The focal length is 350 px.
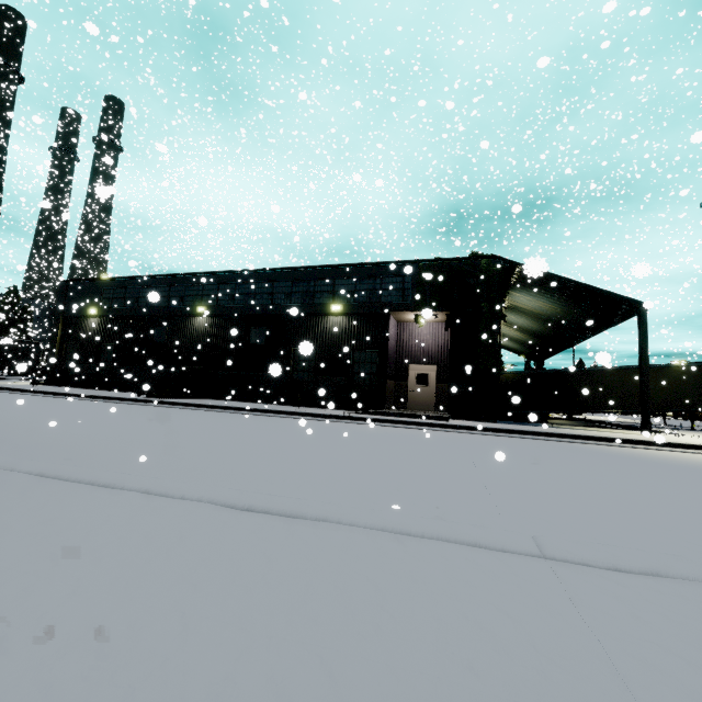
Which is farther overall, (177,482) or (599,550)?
(177,482)

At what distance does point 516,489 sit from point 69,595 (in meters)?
5.17

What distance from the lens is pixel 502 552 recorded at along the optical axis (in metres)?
2.34

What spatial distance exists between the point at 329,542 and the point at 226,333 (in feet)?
67.1

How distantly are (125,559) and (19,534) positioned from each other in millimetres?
840

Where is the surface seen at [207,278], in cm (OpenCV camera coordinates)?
(-907, -462, 2223)

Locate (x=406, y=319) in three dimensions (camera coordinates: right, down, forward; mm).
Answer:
(3043, -1717, 19281)

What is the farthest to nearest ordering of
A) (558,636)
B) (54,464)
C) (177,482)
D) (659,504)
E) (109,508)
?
(659,504) → (54,464) → (177,482) → (109,508) → (558,636)

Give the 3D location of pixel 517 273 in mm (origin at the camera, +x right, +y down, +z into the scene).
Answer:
(8189, -3811, 17297)

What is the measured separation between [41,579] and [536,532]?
12.6 ft

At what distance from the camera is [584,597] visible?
1848 mm

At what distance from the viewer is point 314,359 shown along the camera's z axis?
19391 mm

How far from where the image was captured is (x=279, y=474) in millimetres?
5137

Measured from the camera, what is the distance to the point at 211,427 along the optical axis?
10.1 meters

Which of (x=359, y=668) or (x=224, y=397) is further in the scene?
(x=224, y=397)

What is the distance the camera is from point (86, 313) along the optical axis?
25.3 meters

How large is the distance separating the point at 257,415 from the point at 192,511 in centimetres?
1285

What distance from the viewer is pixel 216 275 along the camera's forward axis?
22.0m

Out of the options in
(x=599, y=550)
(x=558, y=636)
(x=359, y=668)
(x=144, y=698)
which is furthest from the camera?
(x=599, y=550)

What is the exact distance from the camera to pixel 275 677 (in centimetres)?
122

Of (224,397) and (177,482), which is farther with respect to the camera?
(224,397)

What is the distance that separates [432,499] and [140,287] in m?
25.9

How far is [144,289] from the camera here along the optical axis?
24000 mm
